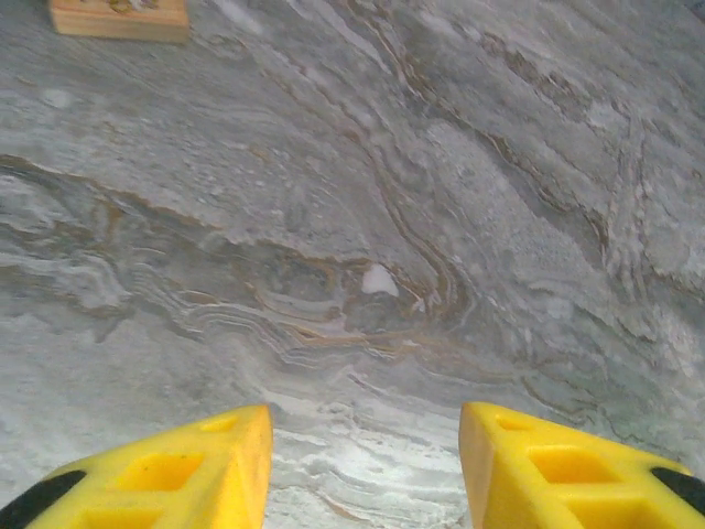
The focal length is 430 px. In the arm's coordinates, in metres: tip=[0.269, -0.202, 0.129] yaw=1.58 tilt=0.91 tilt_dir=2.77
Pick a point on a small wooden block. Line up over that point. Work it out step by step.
Small wooden block: pixel (118, 17)
Where the gripper would land: (253, 432)
Error right in the image ≈ -0.087 m
Error up in the image ≈ 0.191 m
Image right, in the arm's axes = (cos(yaw), sin(yaw)) = (cos(1.58), sin(1.58)) = (-0.009, 1.000)
Image up, in the arm's axes = (-sin(yaw), cos(yaw)) = (-1.000, -0.009)
Move = error right × image right + error up × image up = -0.087 × (-0.009, 1.000) + 0.191 × (-1.000, -0.009) = (-0.190, -0.089) m
Goal = tip + move = (0.269, -0.202) + (-0.190, -0.089) = (0.079, -0.291) m
Length of the move = √((-0.190)² + (-0.089)²) = 0.210 m
Already lined up (within 0.02 m)? 0.210 ≥ 0.02, so no
